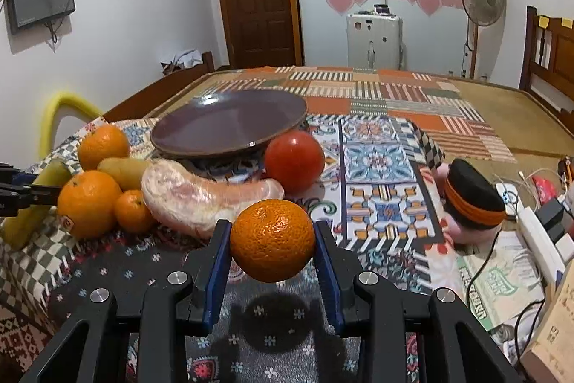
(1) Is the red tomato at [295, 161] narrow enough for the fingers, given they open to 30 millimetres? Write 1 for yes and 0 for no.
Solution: 0
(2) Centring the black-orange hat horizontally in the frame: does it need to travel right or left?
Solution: Left
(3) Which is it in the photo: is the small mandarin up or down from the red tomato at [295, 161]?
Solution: Down
